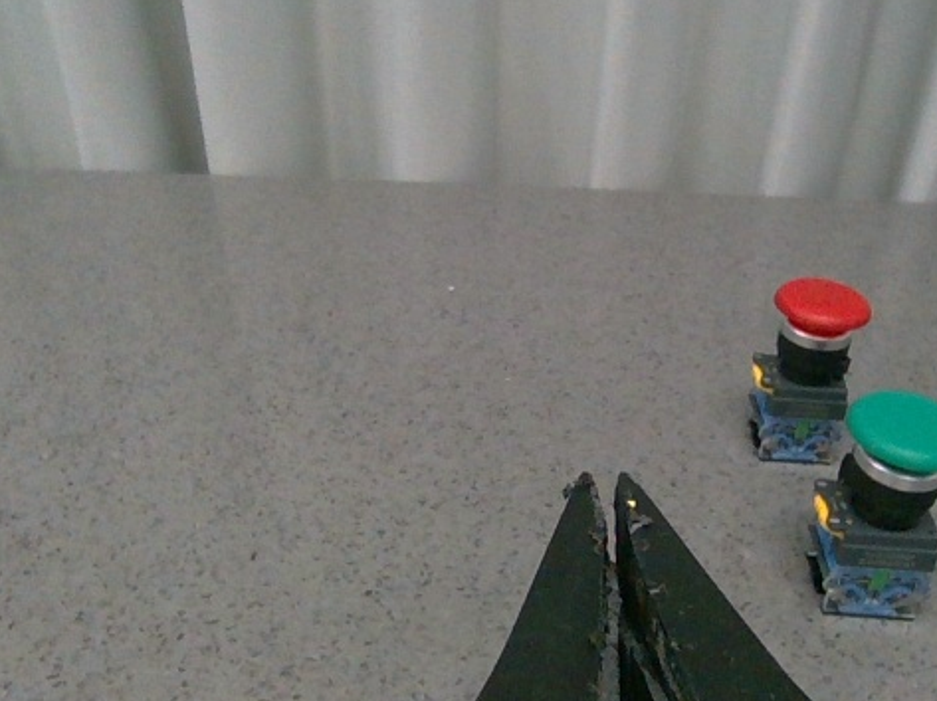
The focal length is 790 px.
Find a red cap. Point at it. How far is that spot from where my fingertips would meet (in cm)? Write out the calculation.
Where the fingertips would meet: pixel (587, 487), depth: about 10.2 cm
Red cap: pixel (821, 307), depth: about 32.1 cm
Forward = object depth - fingertip depth = 32.1 - 10.2 = 21.9 cm
Right of the fingertips: about 11.4 cm
Down from the fingertips: about -2.7 cm
Straight-line distance = sqrt(forward^2 + right^2 + down^2) = sqrt(21.9^2 + 11.4^2 + (-2.7)^2) = 24.8 cm
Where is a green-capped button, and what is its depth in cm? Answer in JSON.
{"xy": [904, 428], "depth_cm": 24.7}
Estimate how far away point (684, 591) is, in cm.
7.6
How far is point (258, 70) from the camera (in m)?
0.63
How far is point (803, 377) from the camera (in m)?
0.34
